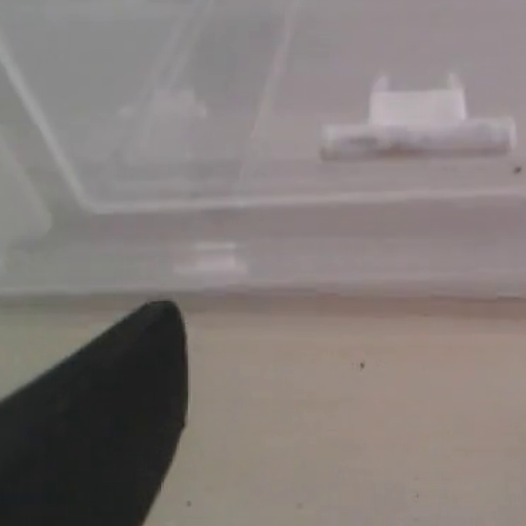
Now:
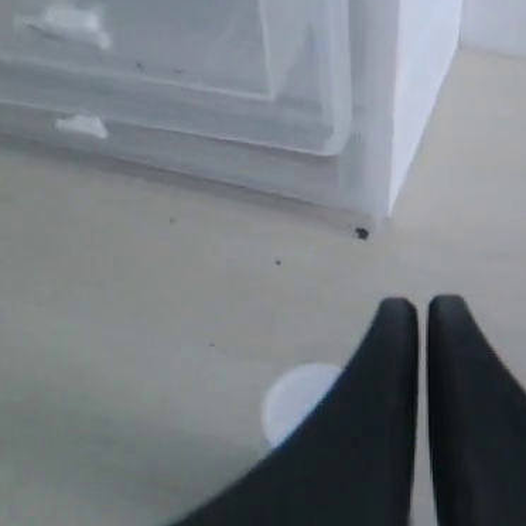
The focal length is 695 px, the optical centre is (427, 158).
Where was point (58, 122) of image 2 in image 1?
[167, 269]
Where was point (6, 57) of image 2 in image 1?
[84, 194]
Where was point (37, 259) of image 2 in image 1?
[198, 483]
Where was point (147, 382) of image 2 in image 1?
out of view
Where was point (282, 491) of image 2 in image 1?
on the gripper
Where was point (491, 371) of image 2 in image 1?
on the gripper
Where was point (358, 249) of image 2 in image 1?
out of view
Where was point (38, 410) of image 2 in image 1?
out of view
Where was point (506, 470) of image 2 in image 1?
on the gripper
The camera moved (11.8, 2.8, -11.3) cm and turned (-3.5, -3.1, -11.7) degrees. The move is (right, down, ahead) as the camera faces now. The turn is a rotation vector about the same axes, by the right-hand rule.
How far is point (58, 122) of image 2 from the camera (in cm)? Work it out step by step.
In image 1: (167, 269)
Lens distortion: small
With the camera's turn undone = (167, 269) rotated by (3.5, 3.1, 11.7) degrees = (198, 175)
Shift in x = 198 - 58 = 140 px
Pixels from centre = 198 - 427 = -229 px
Depth = (focal length · move right - pixels from centre · move ahead) / shift = (695 · 11.8 - (-229) · (-11.3)) / 140 = (8201 - 2587.7) / 140 = 5613.3 / 140 = 40.1 cm
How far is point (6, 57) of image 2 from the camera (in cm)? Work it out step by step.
In image 1: (84, 194)
Lens distortion: small
With the camera's turn undone = (84, 194) rotated by (3.5, 3.1, 11.7) degrees = (133, 87)
Shift in x = 133 - 6 = 127 px
Pixels from centre = 133 - 427 = -294 px
Depth = (focal length · move right - pixels from centre · move ahead) / shift = (695 · 11.8 - (-294) · (-11.3)) / 127 = (8201 - 3322.2) / 127 = 4878.8 / 127 = 38.4 cm
